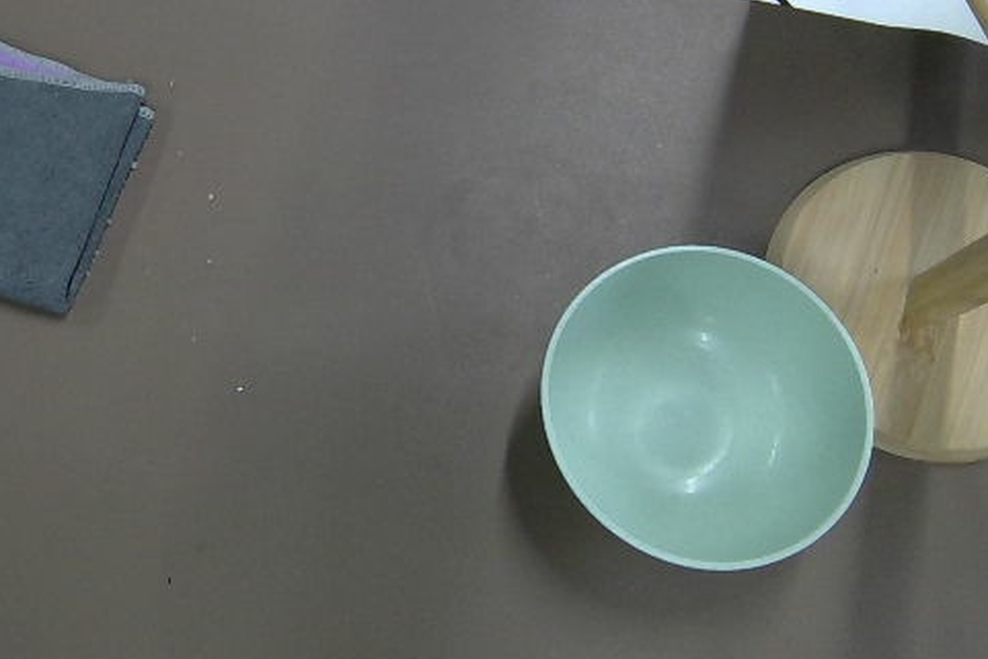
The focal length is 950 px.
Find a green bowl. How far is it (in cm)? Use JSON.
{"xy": [705, 391], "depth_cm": 43.8}
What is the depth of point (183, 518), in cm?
44.4
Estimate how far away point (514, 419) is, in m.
0.450
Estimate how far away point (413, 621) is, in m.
0.425
